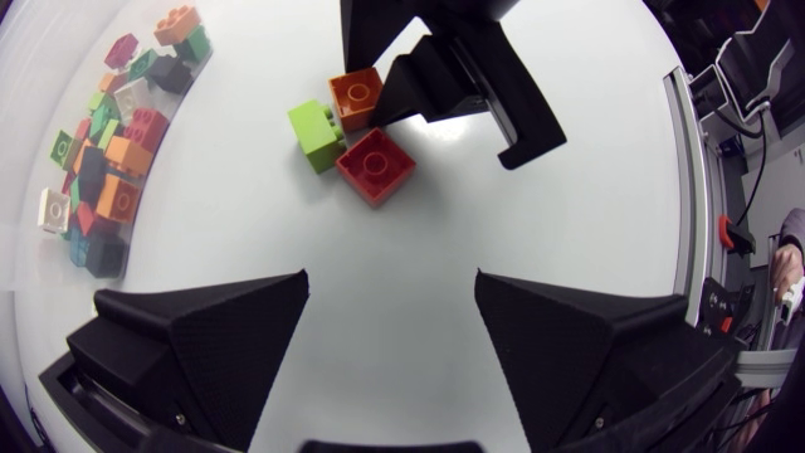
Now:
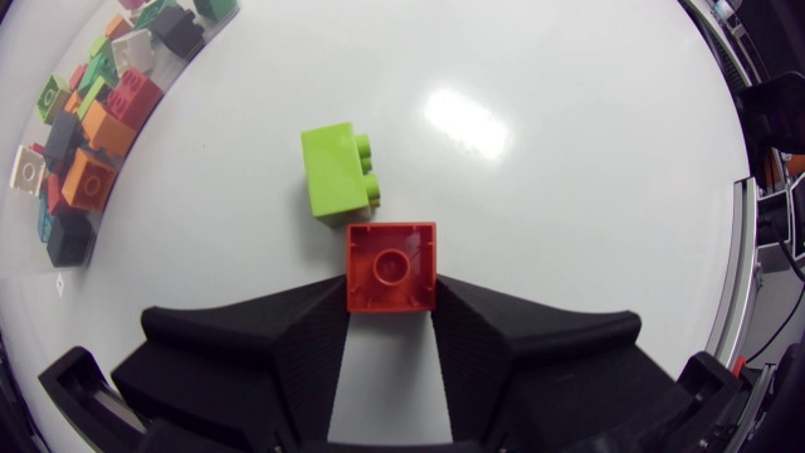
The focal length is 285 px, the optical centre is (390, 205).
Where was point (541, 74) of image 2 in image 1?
hidden
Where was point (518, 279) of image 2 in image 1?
[462, 180]
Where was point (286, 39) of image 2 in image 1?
[257, 63]
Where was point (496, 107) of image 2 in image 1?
hidden
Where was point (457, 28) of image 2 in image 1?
hidden
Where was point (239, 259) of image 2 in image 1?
[258, 216]
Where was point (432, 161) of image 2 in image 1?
hidden
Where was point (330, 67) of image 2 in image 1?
[294, 75]
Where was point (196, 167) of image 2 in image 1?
[212, 165]
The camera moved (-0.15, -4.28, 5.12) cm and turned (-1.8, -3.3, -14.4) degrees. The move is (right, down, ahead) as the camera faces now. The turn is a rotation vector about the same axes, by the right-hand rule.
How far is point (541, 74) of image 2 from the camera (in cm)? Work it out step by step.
Same point in image 1: hidden, so can't triangulate
Depth ≈ 14.2 cm
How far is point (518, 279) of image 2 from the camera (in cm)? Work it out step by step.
Same point in image 1: (462, 180)
Lens distortion: too large to triangulate
Depth ≈ 12.0 cm
